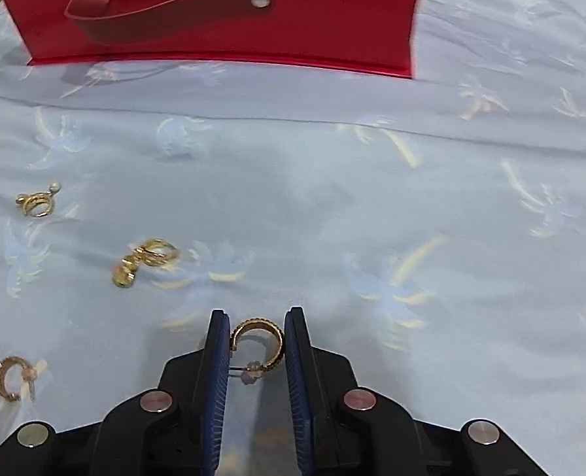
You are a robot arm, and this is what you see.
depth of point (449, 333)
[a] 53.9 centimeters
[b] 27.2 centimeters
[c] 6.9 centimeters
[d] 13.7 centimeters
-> [d] 13.7 centimeters
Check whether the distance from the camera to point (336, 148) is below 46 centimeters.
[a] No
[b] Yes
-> [b] Yes
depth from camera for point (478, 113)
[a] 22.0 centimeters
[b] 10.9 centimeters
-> [a] 22.0 centimeters
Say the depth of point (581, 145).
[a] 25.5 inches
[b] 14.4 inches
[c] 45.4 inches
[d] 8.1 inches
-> [d] 8.1 inches
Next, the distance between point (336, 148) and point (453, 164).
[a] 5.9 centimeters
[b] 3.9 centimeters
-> [a] 5.9 centimeters
